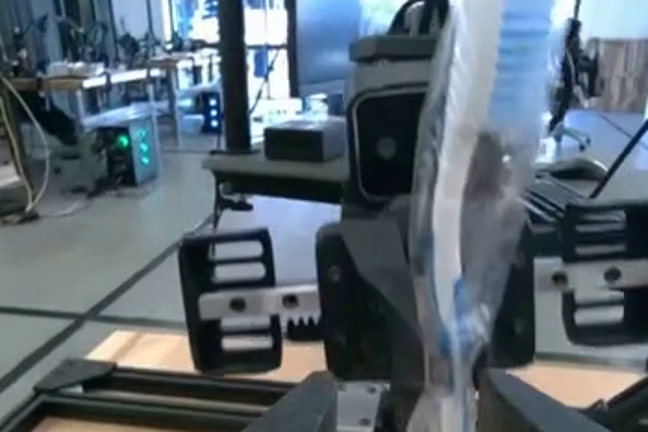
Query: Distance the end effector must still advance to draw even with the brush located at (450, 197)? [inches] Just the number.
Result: 1.0
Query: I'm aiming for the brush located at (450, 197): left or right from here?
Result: right
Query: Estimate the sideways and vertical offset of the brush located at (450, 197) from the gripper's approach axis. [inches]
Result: right by 0.4 and up by 1.2
